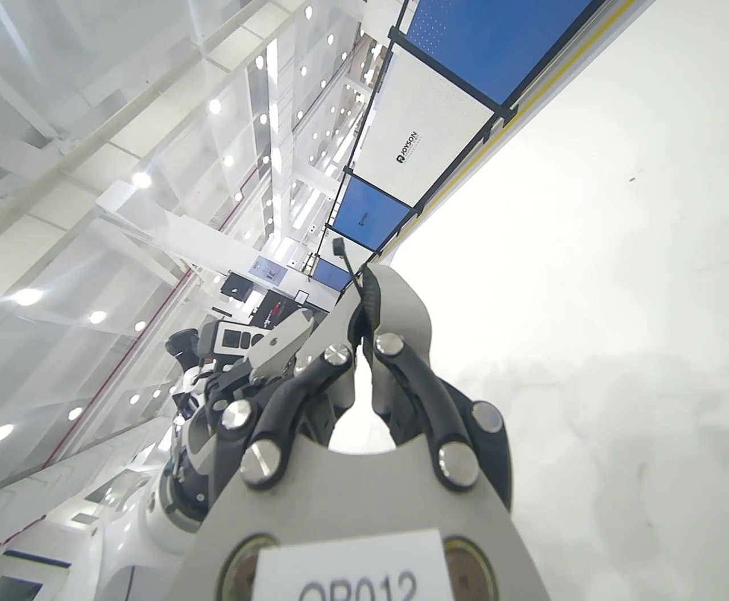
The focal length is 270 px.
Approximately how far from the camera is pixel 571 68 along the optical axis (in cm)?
143.9

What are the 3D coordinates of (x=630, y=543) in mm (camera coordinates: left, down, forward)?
(-105, 104, 102)

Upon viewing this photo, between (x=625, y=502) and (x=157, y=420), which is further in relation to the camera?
(x=157, y=420)

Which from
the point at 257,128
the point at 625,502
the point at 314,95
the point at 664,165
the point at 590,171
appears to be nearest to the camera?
the point at 625,502

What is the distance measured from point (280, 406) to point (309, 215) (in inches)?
257.02

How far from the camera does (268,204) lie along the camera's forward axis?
20.405ft

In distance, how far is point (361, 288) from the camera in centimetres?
11.9

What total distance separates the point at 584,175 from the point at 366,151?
2.713 meters

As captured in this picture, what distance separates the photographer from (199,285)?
546.8cm

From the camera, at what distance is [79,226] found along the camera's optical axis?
11.177ft

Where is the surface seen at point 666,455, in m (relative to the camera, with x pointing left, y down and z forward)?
(-0.123, 0.070, 0.106)

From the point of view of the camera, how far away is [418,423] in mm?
73

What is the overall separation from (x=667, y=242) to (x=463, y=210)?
0.304 m

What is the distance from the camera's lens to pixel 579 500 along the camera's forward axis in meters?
0.124

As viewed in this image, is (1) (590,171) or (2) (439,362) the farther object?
(2) (439,362)

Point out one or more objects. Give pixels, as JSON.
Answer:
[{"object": "thin black zip tie", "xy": [347, 264]}]

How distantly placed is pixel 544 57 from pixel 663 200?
222.1 centimetres

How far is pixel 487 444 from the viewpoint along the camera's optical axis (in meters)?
0.066
